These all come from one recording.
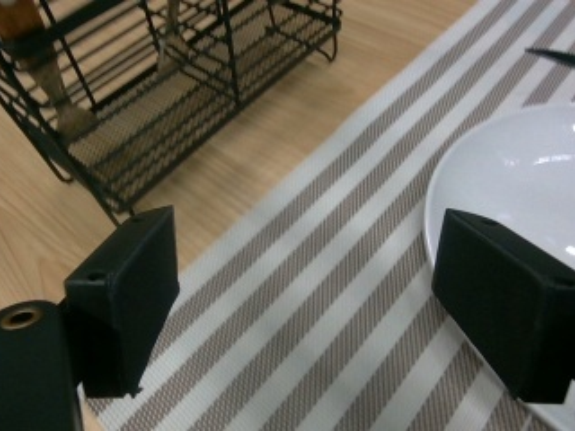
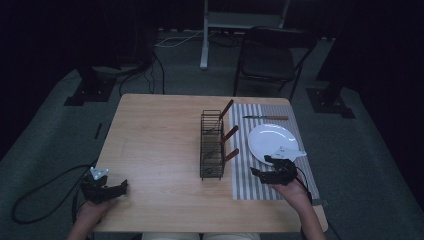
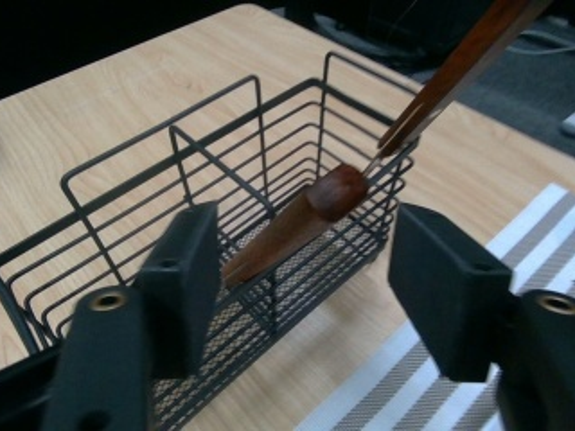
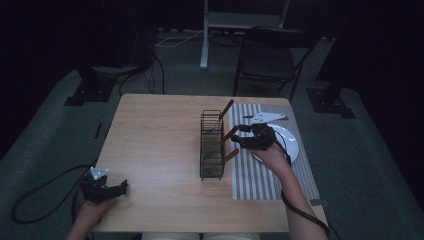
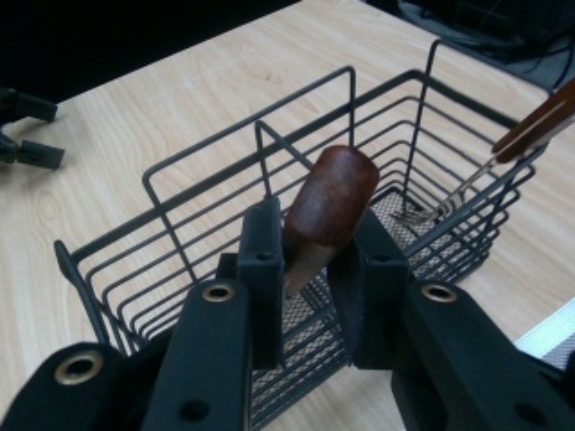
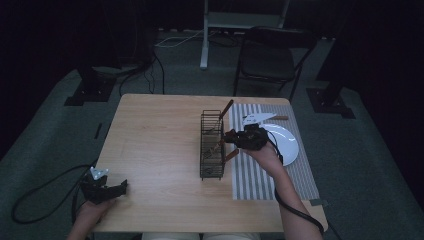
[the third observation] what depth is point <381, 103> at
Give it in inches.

17.3 inches

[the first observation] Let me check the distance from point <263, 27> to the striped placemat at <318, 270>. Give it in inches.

9.0 inches

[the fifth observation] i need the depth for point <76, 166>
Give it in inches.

15.5 inches

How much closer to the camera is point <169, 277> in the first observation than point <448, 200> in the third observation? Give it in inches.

10.0 inches

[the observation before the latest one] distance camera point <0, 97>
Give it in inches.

15.8 inches

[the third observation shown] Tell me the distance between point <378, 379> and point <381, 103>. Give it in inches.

11.8 inches

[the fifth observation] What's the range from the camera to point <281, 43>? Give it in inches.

19.9 inches

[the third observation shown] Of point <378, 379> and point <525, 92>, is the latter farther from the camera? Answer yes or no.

yes

